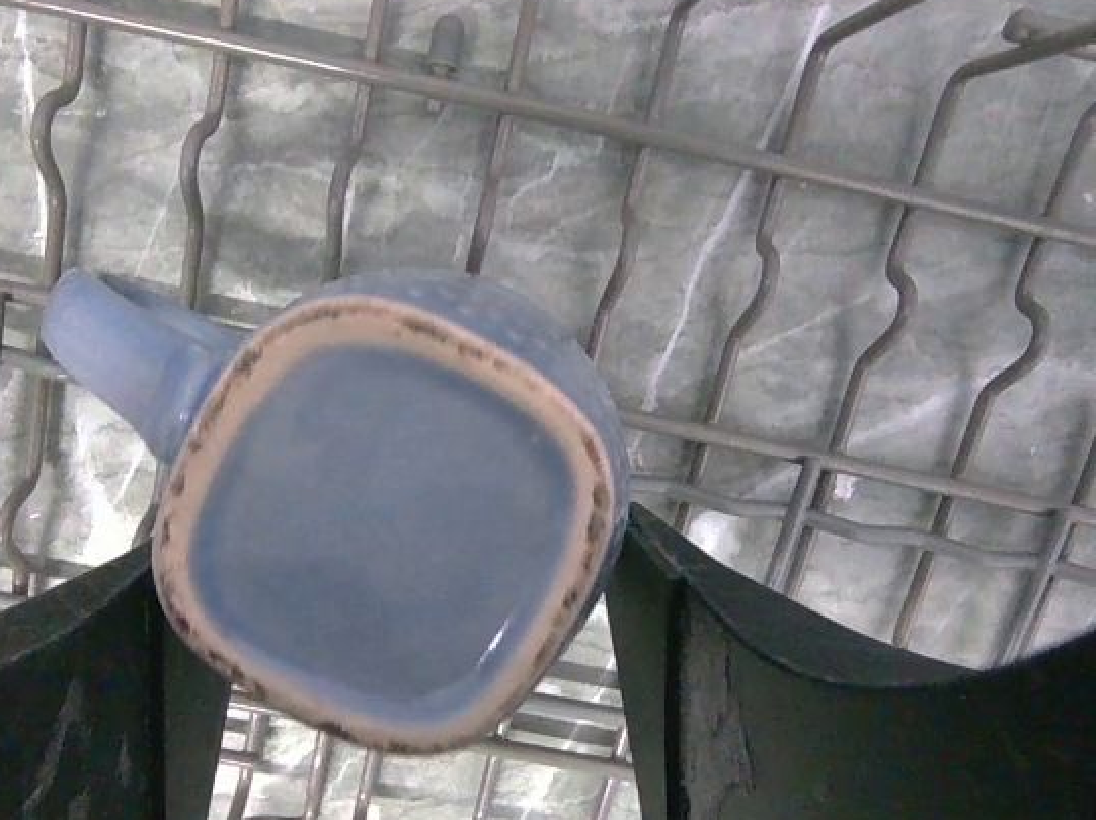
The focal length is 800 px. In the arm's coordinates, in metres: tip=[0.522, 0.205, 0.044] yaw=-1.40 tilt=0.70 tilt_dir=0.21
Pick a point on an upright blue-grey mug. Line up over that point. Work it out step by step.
Upright blue-grey mug: pixel (387, 515)
Where the gripper would land: (446, 507)
Error right in the picture ≈ -0.003 m
Error up in the picture ≈ 0.017 m
Picture right, in the arm's axes = (cos(yaw), sin(yaw)) = (cos(-1.40), sin(-1.40)) = (0.170, -0.985)
Picture up, in the arm's axes = (-sin(yaw), cos(yaw)) = (0.985, 0.170)
Move = error right × picture right + error up × picture up = -0.003 × (0.170, -0.985) + 0.017 × (0.985, 0.170) = (0.016, 0.006) m
Goal = tip + move = (0.522, 0.205) + (0.016, 0.006) = (0.538, 0.211) m
Distance to move = √(0.016² + 0.006²) = 0.017 m
Lined up before moving (within 0.02 m)? 0.017 < 0.02, so yes
